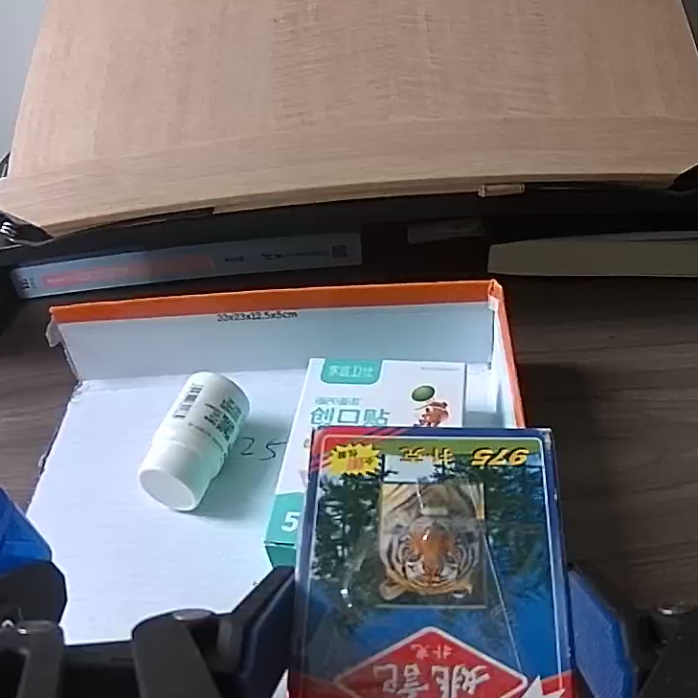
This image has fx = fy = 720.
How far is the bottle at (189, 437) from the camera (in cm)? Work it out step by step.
Physical size: about 3.1 cm
Edges: (162, 421), (225, 459)
Size in pixels = sqrt((225 - 162)^2 + (459 - 421)^2) = 74 px
Distance from the camera = focal length * physical size / size in pixels = 720 * 3.1 / 74 = 30.2 cm
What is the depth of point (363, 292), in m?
0.325
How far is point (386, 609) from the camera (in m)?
0.129
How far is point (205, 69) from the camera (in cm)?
33.7
